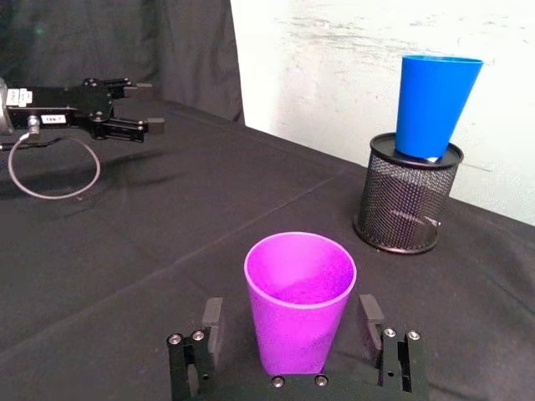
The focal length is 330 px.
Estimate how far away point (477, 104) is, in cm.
60.3
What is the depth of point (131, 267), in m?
0.300
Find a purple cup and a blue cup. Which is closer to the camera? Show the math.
Purple cup: at (298, 291), depth ≈ 23.1 cm
Blue cup: at (435, 105), depth ≈ 26.8 cm
Comparison: 23.1 < 26.8
Closer: purple cup
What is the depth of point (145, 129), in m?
0.371
